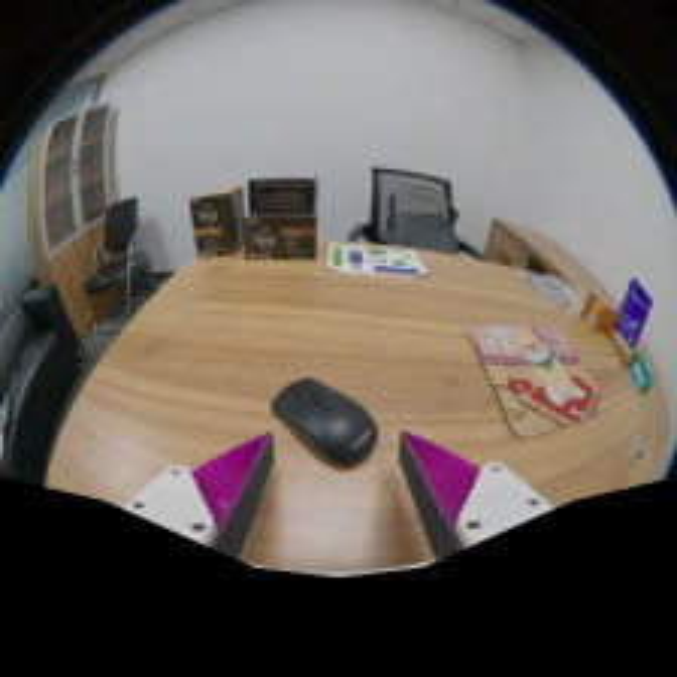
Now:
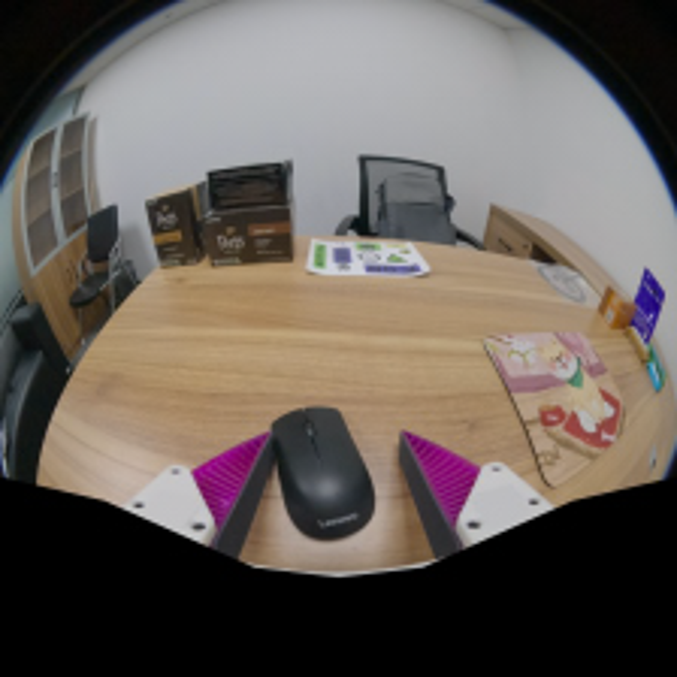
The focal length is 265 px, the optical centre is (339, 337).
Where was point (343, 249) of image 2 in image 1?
[356, 252]
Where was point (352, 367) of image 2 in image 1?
[362, 336]
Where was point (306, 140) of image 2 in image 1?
[323, 149]
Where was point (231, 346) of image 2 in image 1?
[269, 318]
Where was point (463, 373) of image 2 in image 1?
[446, 347]
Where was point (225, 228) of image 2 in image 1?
[261, 228]
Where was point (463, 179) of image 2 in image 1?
[469, 193]
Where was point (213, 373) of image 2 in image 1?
[256, 336]
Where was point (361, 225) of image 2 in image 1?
[371, 232]
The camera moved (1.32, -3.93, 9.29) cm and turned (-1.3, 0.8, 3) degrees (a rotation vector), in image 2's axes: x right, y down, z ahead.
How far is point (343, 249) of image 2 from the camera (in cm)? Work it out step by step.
Match in image 1: (356, 252)
Lens distortion: small
Corrected for the turn = (356, 252) rotated by (1.3, -0.8, -3) degrees = (348, 245)
Shift in x = 348 - 343 = 5 px, too small to triangulate
Depth by eye ~ 46.5 cm
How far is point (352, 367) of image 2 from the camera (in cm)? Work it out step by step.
Match in image 1: (362, 336)
Lens distortion: small
Corrected for the turn = (362, 336) rotated by (1.3, -0.8, -3) degrees = (358, 329)
Shift in y = 329 - 367 = -38 px
Pixels from centre = 329 - 337 = -8 px
Depth = (focal length * move down - pixels from centre * move ahead) / shift = (265 * (-3.93) - (-8) * 9.29) / (-38) = (-1041.45 - (-74.32)) / (-38) = -967.13 / (-38) = 25.5 cm
